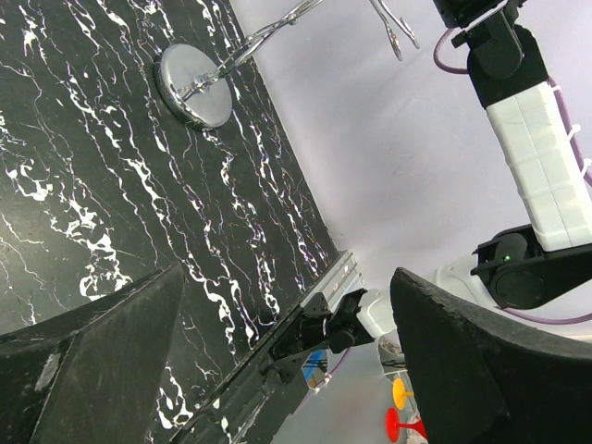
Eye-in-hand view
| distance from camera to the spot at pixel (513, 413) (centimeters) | 6.7 |
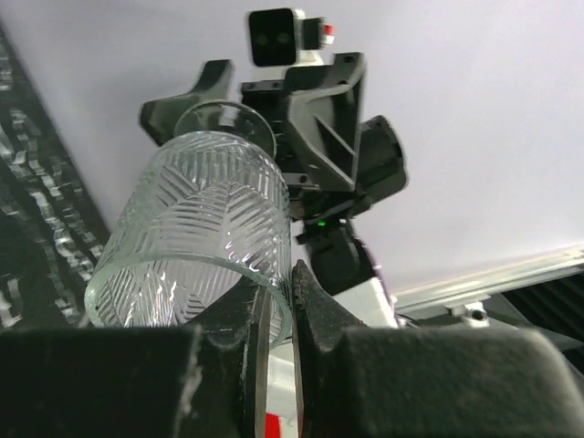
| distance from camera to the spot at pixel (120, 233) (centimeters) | 12.1 |
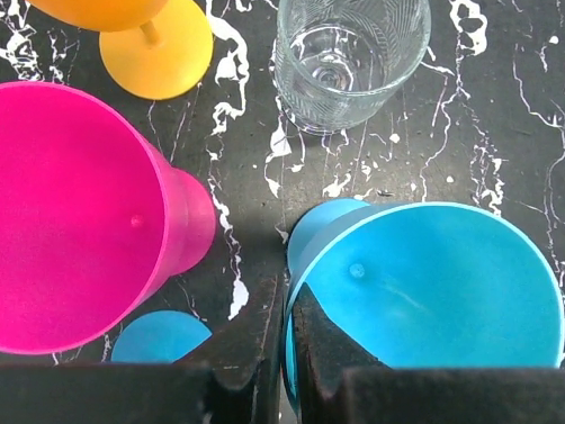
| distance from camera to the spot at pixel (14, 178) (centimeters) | 17.3 |
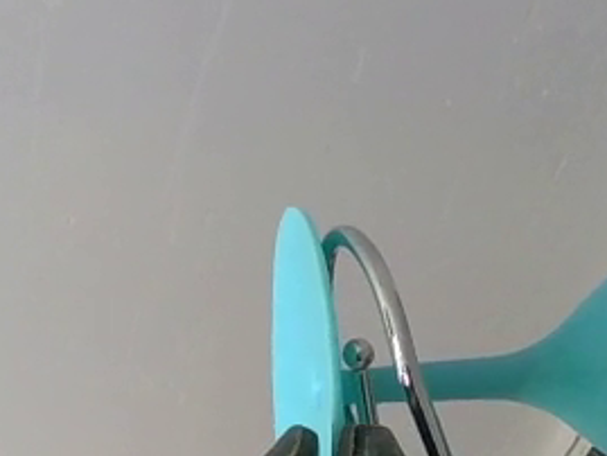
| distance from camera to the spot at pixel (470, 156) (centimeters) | 46.9 |
